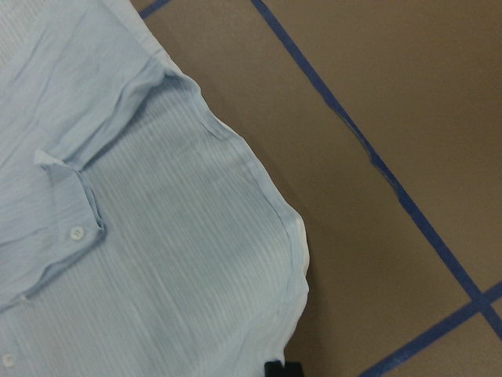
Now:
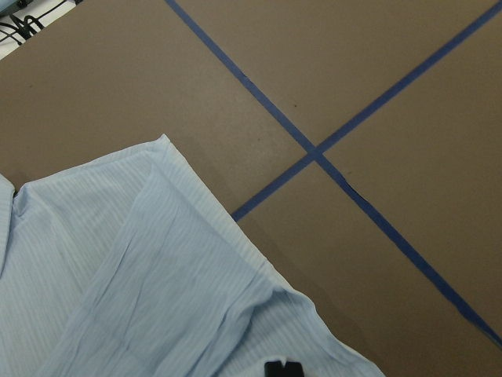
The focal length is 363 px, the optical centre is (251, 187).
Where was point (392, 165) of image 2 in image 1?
out of view
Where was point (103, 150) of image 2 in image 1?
out of view
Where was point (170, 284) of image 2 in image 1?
[77, 71]
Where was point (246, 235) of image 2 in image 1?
[150, 30]
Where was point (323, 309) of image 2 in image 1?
[210, 95]
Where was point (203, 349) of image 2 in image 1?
[102, 124]
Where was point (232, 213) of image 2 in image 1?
[139, 9]
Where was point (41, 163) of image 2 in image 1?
out of view
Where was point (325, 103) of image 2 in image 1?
out of view
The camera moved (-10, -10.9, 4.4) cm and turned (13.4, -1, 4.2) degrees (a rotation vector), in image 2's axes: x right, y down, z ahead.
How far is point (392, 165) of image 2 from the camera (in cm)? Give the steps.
Match in image 1: out of view, so can't triangulate
Estimated depth ≈ 35.1 cm
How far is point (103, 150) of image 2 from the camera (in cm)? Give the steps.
Match in image 1: out of view, so can't triangulate
Estimated depth ≈ 42.1 cm
